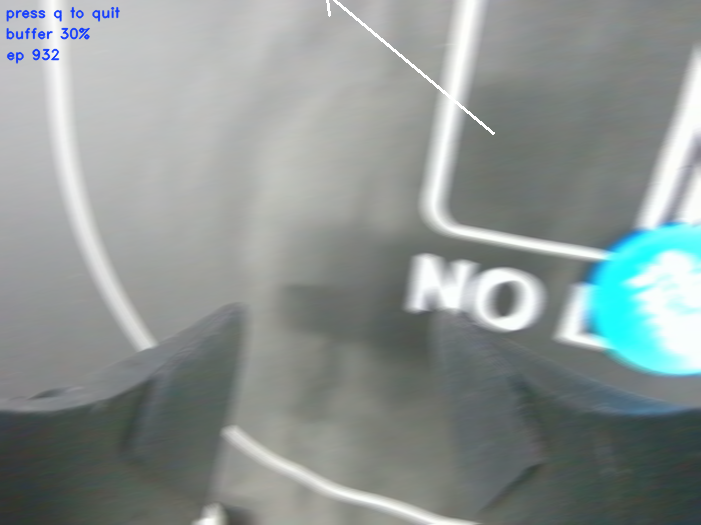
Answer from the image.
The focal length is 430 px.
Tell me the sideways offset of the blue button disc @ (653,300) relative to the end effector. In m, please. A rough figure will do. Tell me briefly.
0.10 metres right, more or less.
